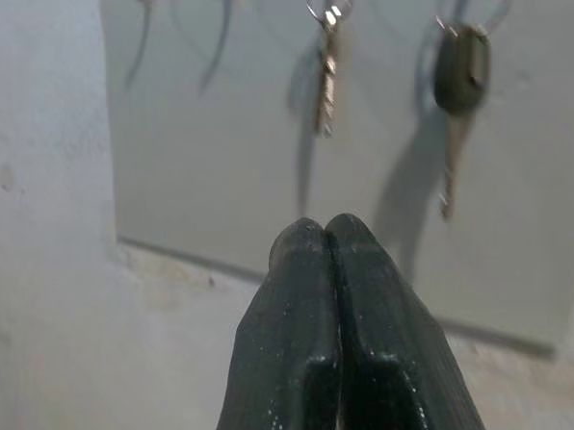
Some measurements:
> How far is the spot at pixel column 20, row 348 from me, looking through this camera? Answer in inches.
17
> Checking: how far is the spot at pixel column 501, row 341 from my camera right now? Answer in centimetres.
19
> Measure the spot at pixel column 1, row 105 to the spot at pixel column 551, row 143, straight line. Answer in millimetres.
402
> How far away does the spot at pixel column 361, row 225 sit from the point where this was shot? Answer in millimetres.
90
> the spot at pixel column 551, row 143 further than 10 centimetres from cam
yes
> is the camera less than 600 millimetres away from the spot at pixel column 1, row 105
yes
